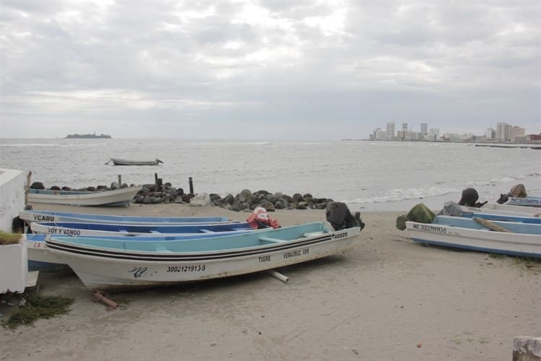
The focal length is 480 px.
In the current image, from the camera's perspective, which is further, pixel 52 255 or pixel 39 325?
pixel 52 255

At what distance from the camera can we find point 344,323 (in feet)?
21.3

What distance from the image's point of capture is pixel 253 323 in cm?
648

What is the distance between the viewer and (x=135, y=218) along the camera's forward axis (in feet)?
36.9

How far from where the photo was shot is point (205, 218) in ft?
37.4

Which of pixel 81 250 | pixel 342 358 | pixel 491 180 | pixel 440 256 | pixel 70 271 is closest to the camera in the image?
pixel 342 358

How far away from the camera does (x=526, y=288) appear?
8.05 m

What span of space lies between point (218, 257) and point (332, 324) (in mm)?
2257

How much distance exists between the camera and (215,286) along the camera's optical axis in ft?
26.6

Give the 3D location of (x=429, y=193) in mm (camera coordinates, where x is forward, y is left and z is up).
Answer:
(27547, -9154, -768)

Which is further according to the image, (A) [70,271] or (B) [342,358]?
(A) [70,271]

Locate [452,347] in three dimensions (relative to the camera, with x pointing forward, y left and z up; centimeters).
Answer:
(571, -217, -199)

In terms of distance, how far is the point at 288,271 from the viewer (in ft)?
30.0

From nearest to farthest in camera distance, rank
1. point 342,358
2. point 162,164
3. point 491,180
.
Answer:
point 342,358 < point 491,180 < point 162,164

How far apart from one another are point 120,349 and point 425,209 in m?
8.03

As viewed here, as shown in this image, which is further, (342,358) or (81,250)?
(81,250)

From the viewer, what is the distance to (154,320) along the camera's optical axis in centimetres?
654

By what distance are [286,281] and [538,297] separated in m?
4.04

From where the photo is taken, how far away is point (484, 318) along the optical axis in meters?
6.64

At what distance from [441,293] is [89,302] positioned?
550 centimetres

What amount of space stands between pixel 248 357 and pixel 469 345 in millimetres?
2666

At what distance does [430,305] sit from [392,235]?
5.79m

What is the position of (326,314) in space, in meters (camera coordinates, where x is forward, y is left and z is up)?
(6.83, -0.80, -1.91)
